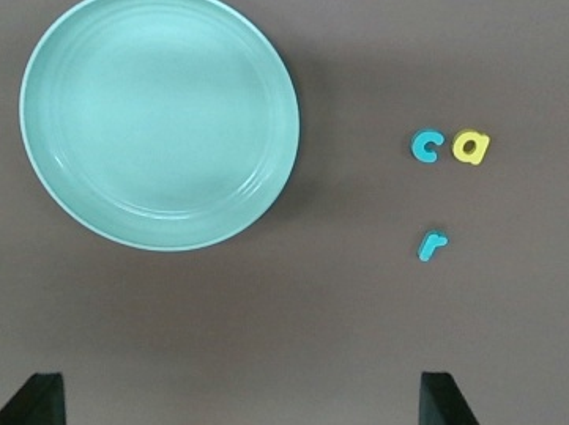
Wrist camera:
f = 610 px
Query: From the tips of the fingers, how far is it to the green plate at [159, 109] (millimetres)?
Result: 313
